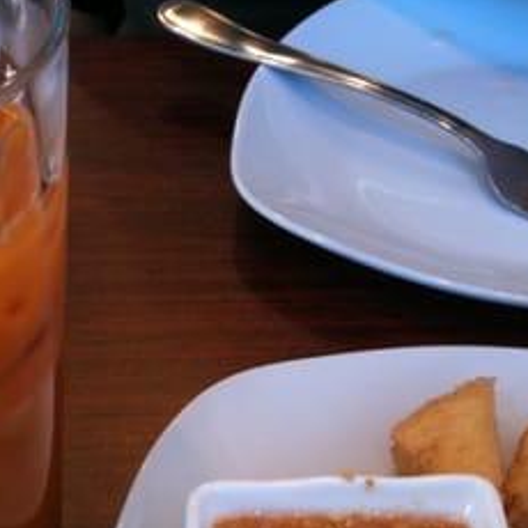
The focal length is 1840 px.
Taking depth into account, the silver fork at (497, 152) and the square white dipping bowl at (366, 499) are 6.7 in apart.
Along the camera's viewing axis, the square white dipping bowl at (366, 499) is 17.5 in out.
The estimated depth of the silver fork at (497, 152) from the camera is 22.4 in.
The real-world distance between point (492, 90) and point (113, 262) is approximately 6.2 in.
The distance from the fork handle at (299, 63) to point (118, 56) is 2.7 in.
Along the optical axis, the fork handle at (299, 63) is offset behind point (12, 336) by 8.4 in.
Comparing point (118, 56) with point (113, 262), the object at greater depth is point (118, 56).
